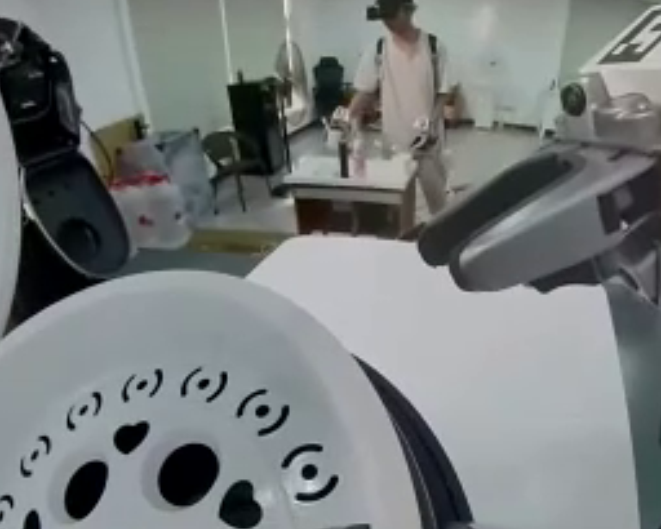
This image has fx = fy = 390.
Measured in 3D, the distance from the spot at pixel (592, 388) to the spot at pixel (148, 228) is 2.70 meters.
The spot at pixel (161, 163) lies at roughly 2.98 meters from the camera.
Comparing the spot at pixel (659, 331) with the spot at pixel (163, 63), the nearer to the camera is the spot at pixel (659, 331).
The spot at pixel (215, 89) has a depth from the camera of 4.25 meters.
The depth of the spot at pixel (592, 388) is 0.37 meters.
